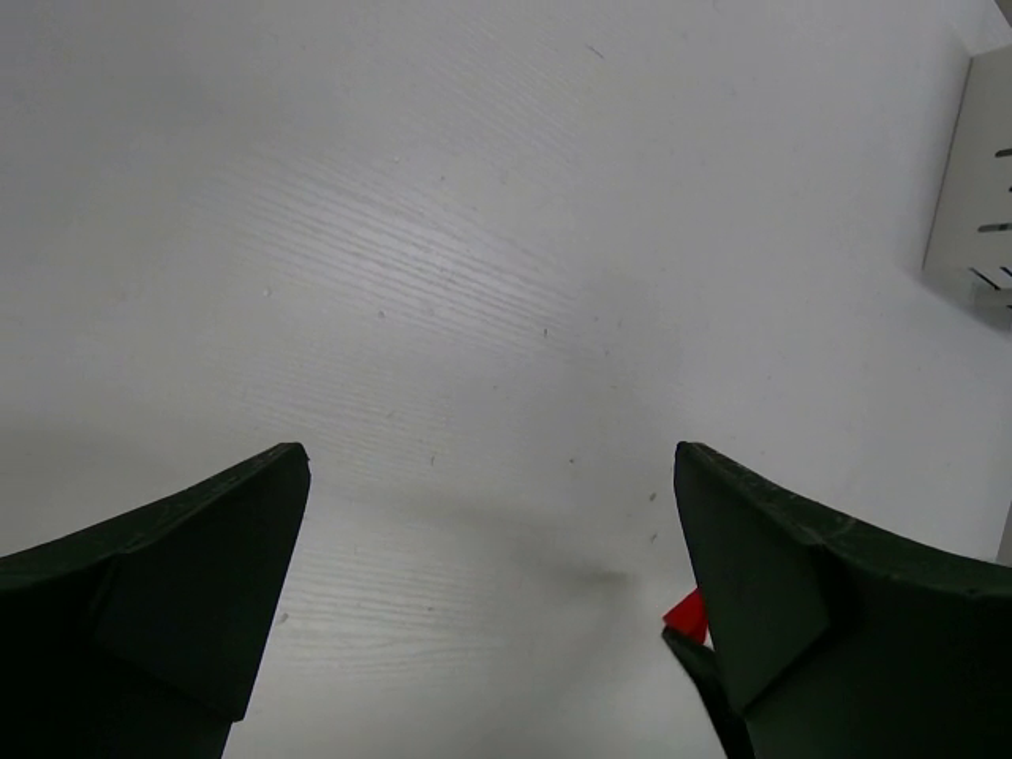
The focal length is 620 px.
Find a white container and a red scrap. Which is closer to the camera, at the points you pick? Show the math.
White container: pixel (973, 190), depth ≈ 50.0 cm
Red scrap: pixel (685, 612), depth ≈ 33.0 cm
Compare the depths: 33.0 < 50.0
Answer: red scrap
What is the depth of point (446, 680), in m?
0.319
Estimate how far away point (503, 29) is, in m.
0.290
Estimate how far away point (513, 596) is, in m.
0.335
